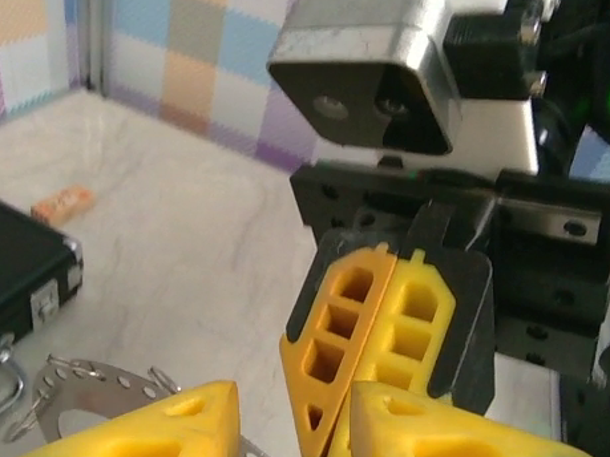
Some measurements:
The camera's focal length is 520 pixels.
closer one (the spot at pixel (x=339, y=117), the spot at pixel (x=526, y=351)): spot at pixel (x=339, y=117)
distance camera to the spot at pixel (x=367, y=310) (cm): 14.5
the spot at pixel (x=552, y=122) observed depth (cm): 20.1
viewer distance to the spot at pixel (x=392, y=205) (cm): 16.8
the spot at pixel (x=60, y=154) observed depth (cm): 63.4
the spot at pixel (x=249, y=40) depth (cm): 72.8
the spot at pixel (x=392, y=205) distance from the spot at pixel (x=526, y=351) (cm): 6.9
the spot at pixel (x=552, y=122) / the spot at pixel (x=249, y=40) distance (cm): 59.9
